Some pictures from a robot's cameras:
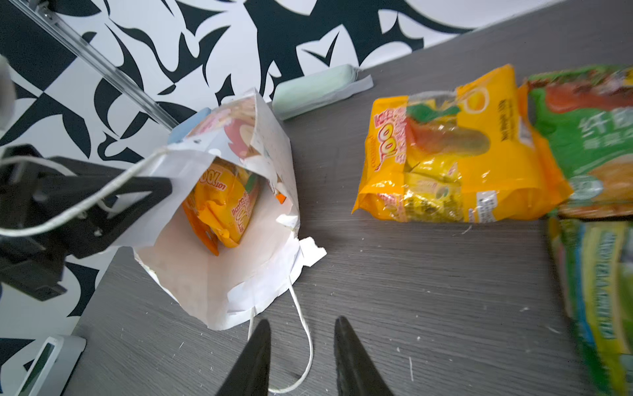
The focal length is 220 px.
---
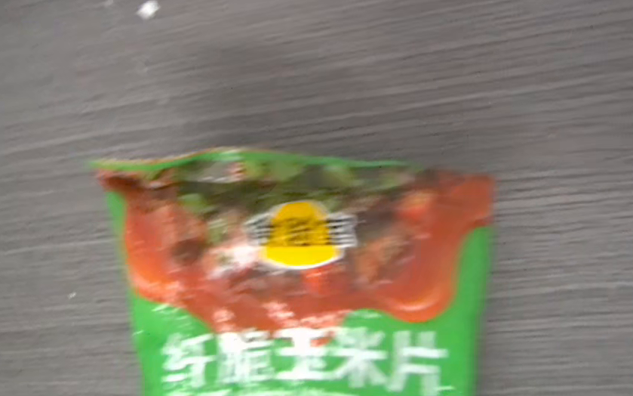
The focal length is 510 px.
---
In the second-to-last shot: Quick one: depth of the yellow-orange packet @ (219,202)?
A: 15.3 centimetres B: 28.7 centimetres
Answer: B: 28.7 centimetres
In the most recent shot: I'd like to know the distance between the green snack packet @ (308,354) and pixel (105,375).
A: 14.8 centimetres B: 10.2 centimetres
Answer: B: 10.2 centimetres
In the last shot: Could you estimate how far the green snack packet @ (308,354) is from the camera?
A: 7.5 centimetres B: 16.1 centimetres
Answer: B: 16.1 centimetres
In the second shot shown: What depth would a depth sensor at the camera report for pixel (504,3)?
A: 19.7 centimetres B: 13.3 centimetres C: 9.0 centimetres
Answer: A: 19.7 centimetres
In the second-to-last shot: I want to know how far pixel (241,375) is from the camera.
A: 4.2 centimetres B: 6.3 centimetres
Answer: B: 6.3 centimetres
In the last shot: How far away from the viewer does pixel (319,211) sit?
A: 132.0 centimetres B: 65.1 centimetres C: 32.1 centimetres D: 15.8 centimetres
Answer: D: 15.8 centimetres
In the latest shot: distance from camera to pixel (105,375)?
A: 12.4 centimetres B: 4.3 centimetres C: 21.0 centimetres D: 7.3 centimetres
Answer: C: 21.0 centimetres
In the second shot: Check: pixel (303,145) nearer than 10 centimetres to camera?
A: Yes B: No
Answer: B: No
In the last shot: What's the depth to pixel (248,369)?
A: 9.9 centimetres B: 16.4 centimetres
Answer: B: 16.4 centimetres
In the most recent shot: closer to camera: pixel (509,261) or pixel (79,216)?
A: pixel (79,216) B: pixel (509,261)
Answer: B: pixel (509,261)
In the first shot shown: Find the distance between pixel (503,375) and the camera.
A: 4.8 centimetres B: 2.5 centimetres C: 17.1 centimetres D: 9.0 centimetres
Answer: C: 17.1 centimetres
